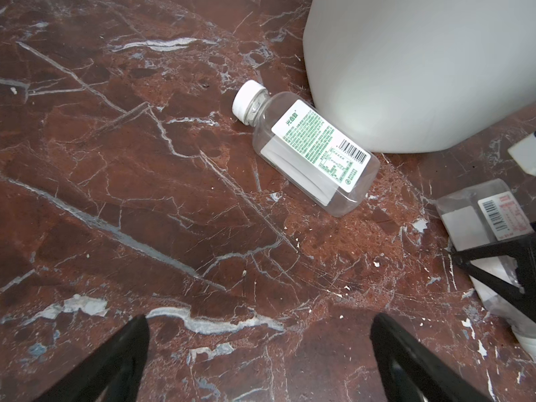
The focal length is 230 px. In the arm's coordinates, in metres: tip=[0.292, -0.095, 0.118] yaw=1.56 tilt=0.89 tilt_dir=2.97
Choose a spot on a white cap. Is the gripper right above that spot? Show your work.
White cap: at (251, 88)
Where the gripper would land: (233, 317)
Gap right in the image ≈ 0.006 m
Gap up in the image ≈ 0.196 m
Image right, in the arm's axes = (cos(yaw), sin(yaw)) = (cos(1.56), sin(1.56)) = (0.011, 1.000)
Image up, in the arm's axes = (-sin(yaw), cos(yaw)) = (-1.000, 0.011)
Move = gap right × image right + gap up × image up = 0.006 × (0.011, 1.000) + 0.196 × (-1.000, 0.011) = (-0.196, 0.008) m
Goal = tip + move = (0.292, -0.095) + (-0.196, 0.008) = (0.096, -0.087) m
Length of the move = √((-0.196)² + 0.008²) = 0.196 m
Lined up (within 0.02 m)? 0.196 ≥ 0.02, so no
